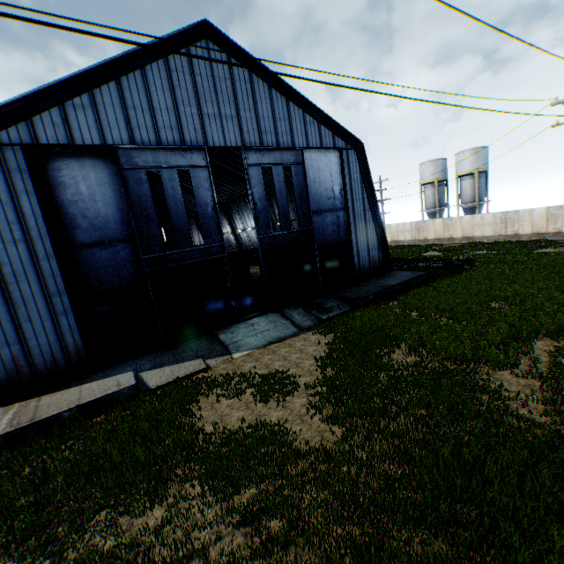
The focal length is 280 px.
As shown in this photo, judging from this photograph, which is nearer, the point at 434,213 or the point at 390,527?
the point at 390,527

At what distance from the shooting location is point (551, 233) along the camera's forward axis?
30.7 meters

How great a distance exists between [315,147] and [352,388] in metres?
16.8

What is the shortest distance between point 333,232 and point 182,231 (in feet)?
37.3

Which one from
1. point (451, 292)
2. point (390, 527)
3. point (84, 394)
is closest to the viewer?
point (390, 527)

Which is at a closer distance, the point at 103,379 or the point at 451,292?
the point at 103,379

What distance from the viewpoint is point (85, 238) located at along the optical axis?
545 inches

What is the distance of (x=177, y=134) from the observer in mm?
15297

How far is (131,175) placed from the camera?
46.4 feet

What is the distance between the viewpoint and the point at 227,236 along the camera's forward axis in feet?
173

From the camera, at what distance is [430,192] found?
152 feet

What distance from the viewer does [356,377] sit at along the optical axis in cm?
1048

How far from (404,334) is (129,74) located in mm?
18490

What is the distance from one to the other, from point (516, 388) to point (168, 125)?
18.9m

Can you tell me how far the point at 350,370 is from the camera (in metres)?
11.2

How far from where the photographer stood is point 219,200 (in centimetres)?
4659

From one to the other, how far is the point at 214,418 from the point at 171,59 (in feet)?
57.7

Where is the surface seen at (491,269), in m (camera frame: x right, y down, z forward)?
(16.66, -1.02, 22.45)

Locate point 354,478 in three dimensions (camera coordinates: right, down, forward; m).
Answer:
(1.71, 4.62, 6.64)

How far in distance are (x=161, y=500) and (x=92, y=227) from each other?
41.1ft

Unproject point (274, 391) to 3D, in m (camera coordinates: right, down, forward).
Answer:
(-0.29, 4.18, 10.75)

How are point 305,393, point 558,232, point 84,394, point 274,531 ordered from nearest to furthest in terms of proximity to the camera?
point 274,531, point 305,393, point 84,394, point 558,232

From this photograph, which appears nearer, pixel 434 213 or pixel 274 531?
pixel 274 531
